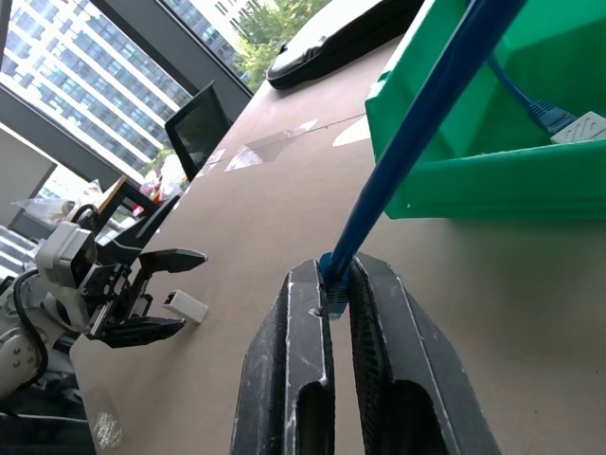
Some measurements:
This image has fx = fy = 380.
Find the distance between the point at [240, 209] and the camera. Looks like 44.7 centimetres.
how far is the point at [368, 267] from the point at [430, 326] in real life Roughly 2.1 centimetres.
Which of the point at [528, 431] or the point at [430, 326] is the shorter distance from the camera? The point at [430, 326] is nearer the lens.
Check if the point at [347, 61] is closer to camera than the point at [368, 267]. no
